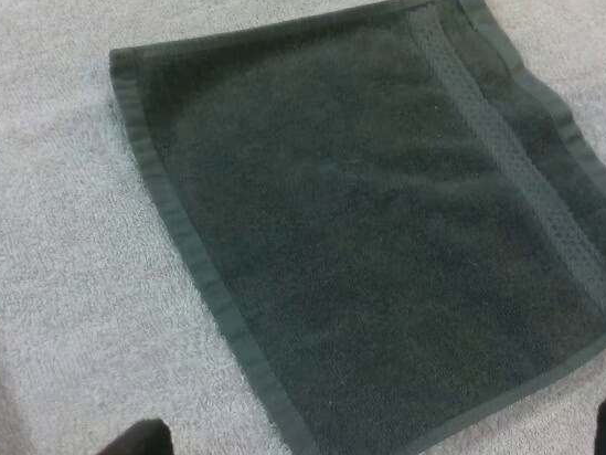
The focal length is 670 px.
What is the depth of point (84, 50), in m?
0.394
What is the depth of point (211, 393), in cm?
33.2
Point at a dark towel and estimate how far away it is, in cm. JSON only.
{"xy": [410, 244], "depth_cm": 38.5}
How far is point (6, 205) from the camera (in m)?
0.349
